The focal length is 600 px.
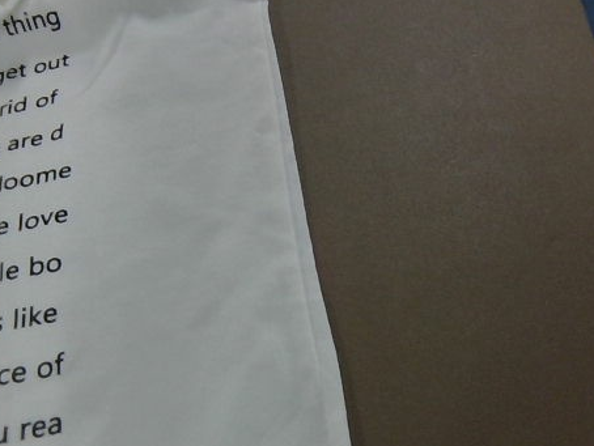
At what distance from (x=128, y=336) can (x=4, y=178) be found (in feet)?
0.34

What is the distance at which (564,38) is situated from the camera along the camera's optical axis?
26.5cm

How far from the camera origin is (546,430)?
198 millimetres

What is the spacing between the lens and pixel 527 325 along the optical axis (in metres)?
0.21

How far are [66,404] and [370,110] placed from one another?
17.3 centimetres

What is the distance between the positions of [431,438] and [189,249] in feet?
0.39

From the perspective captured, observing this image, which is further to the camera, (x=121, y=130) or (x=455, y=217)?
(x=121, y=130)

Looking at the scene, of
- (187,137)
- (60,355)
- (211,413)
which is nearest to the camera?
(211,413)

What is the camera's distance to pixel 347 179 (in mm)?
252

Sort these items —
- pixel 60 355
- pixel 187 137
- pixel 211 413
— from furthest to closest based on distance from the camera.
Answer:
pixel 187 137, pixel 60 355, pixel 211 413

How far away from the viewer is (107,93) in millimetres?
292

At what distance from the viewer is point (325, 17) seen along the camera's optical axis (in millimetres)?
293

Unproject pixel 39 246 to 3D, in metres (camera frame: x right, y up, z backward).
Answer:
(-0.111, -0.010, -0.262)

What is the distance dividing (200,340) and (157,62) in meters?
0.14

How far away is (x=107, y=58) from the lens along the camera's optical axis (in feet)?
0.99

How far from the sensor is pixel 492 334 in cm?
21.4

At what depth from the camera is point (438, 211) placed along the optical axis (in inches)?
9.40

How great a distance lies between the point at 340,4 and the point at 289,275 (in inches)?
5.53

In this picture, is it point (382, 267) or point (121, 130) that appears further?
point (121, 130)

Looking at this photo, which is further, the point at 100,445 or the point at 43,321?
the point at 43,321

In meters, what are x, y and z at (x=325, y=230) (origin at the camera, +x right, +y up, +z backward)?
(0.011, -0.003, -0.243)

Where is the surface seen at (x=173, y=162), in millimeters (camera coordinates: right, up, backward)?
(-54, 26, -268)
